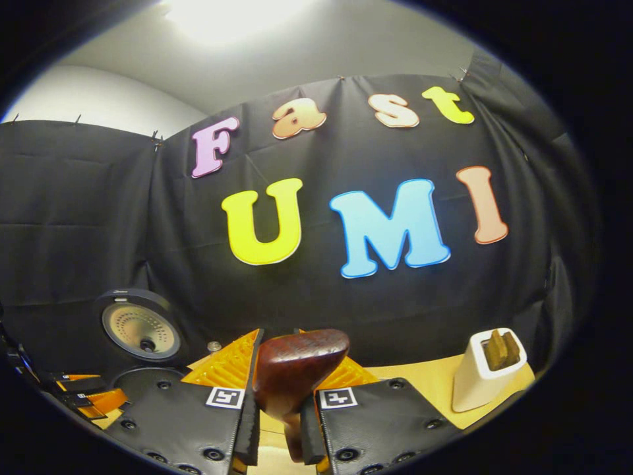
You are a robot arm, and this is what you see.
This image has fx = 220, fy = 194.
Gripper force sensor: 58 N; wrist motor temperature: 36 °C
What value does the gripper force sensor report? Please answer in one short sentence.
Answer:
The gripper force sensor reports 58 N.
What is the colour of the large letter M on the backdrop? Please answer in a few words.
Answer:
Light blue
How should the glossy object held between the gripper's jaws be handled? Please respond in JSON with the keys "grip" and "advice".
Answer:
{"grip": "firm but gentle", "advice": "Keep the smooth, rounded object steady and avoid scratching its polished surface."}
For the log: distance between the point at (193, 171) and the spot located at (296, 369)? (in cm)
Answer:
103.0
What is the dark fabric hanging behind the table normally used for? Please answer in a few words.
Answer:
Serving as a backdrop
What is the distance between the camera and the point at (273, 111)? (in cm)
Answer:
79.6
